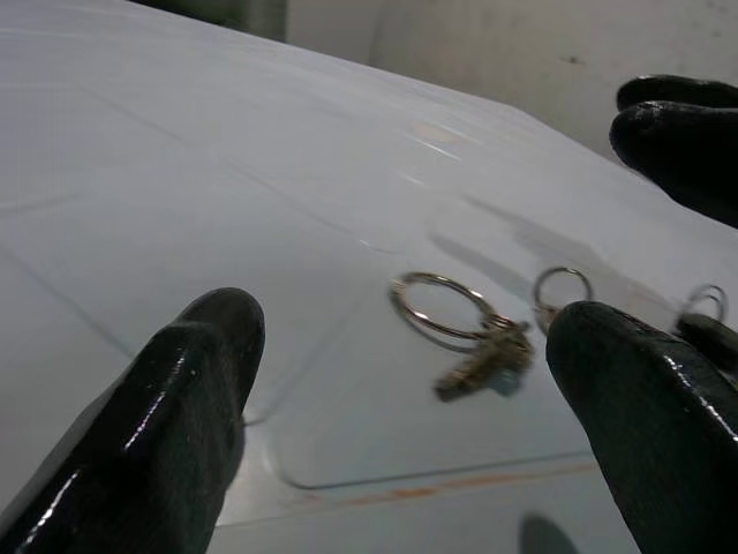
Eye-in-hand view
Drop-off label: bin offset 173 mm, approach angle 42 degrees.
Guess how far the spot at (484, 361) is from the lens. [centimeters] Just the number.
15.4
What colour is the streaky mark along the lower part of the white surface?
The streaky mark is orange.
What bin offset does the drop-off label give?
The label gives a bin offset of 173 mm.
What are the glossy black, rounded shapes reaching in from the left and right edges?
Gripper fingers
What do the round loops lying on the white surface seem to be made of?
They seem to be made of shiny metal.
